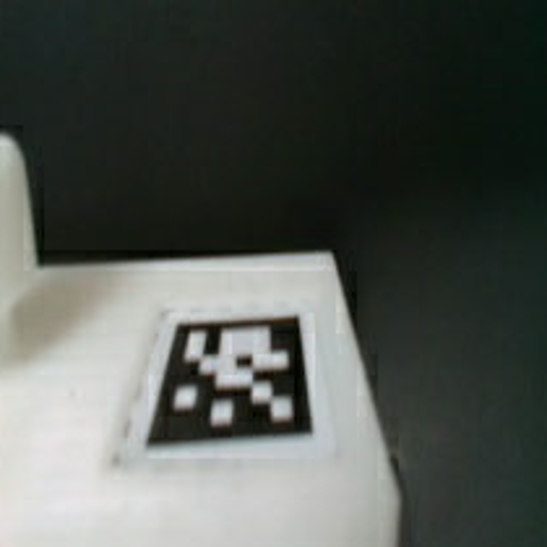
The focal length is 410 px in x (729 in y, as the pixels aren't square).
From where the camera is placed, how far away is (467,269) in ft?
0.32

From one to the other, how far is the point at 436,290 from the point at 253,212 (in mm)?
45

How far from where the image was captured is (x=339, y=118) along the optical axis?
9.2 cm

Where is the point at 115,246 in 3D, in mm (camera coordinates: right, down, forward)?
(-37, -4, 97)

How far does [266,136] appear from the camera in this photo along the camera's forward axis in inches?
3.65

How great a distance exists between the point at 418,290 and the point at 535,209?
0.03m

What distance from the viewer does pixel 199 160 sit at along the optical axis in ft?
0.31

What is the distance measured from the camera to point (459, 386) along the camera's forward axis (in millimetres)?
104

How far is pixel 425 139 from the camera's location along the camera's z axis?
0.306 feet

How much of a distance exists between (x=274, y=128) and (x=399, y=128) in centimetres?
2.8

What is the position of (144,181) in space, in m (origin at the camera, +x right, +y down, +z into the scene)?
(-0.029, -0.012, 0.094)

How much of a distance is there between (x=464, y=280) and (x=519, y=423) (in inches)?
1.10

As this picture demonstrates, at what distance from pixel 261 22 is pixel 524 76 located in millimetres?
59

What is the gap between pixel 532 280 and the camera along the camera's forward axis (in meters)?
0.10

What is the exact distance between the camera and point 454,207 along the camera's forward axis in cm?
9.6

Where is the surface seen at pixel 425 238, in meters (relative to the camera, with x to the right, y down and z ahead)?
(0.036, -0.005, 0.097)

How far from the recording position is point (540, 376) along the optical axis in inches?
4.09

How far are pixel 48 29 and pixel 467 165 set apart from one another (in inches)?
3.70
